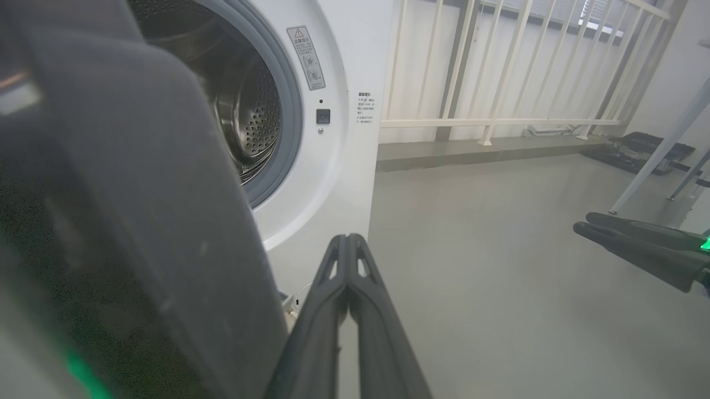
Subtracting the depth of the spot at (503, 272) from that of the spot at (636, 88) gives 1.0 m.
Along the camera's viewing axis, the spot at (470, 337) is 0.6 m out.
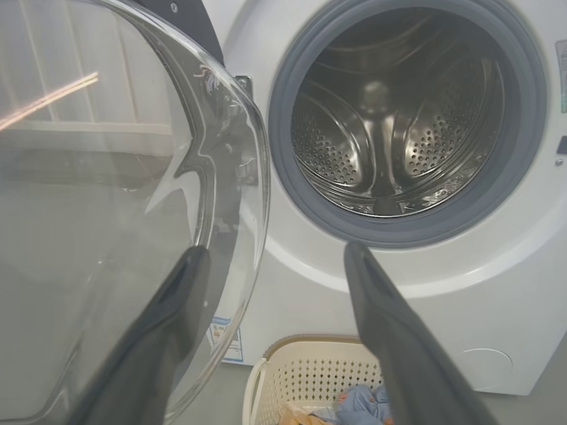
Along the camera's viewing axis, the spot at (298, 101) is 0.4 m out.
